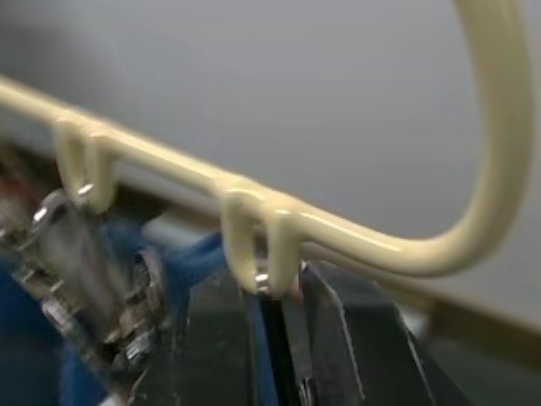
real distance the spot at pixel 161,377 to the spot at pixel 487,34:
4.8 cm
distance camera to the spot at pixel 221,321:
7.7 cm
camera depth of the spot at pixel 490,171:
7.7 cm
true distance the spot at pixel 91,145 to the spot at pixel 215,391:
5.2 cm
